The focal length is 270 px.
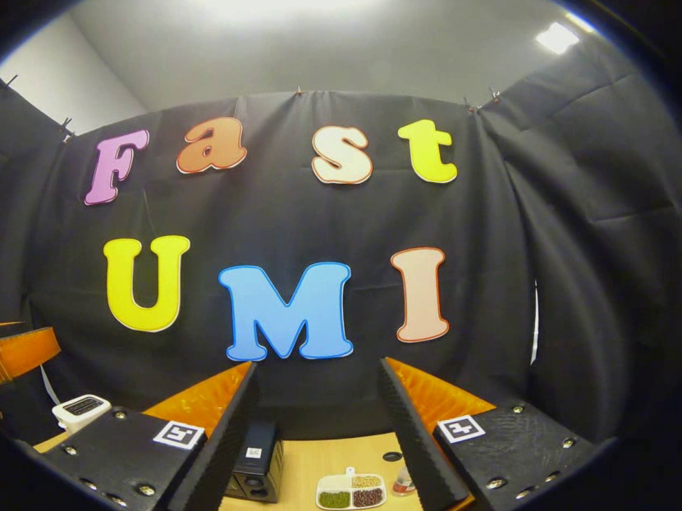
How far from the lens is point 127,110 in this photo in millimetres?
1287

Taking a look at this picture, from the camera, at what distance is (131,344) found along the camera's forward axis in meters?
0.543

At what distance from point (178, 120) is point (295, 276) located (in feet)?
2.437

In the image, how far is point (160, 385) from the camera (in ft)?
1.796

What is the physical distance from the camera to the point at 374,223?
702 millimetres

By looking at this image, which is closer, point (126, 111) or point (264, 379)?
point (264, 379)

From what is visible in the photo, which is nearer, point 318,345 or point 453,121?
point 318,345

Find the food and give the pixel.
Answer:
(350, 492)

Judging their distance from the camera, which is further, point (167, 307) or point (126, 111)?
point (126, 111)

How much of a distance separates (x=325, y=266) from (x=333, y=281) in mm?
48

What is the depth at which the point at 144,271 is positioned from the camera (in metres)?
0.578

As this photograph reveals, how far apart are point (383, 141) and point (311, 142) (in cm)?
23.2

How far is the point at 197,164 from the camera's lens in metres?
0.645

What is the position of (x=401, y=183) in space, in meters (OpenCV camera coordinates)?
(0.183, -0.239, 0.733)

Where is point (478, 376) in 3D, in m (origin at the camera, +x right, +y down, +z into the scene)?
(0.441, 0.421, 0.652)

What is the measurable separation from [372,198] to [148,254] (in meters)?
0.663

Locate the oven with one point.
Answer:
[256, 470]

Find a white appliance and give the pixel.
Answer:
[81, 410]

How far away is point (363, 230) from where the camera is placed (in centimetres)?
69.9

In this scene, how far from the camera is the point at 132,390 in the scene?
1.683 feet
